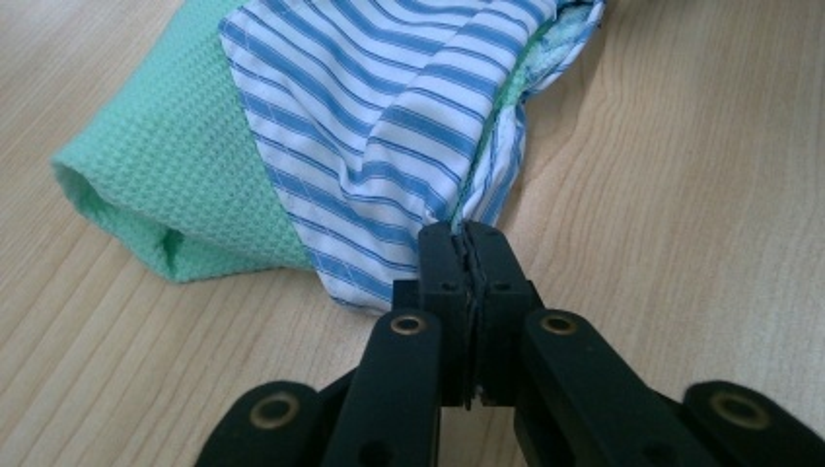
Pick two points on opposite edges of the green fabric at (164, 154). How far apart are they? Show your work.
True size ≈ 5.3 cm
Opposite edges: (59, 182), (249, 133)
Size in pixels = sqrt((249 - 59)^2 + (182 - 133)^2) = 196 px
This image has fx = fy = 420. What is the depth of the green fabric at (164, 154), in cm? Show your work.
Depth = focal length * true size / size in pixels = 420 * 5.3 / 196 = 11.4 cm
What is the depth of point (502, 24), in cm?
10.6
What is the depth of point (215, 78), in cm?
11.9
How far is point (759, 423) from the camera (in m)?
0.053
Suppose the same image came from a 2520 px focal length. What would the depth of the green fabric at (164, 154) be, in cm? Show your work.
Depth = focal length * true size / size in pixels = 2520 * 5.3 / 196 = 68.1 cm
